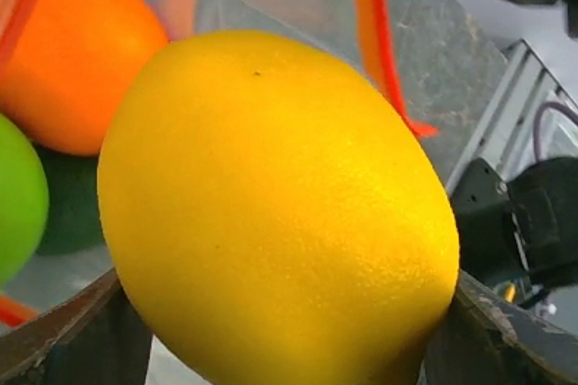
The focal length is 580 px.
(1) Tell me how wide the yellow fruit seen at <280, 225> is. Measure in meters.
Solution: 0.072
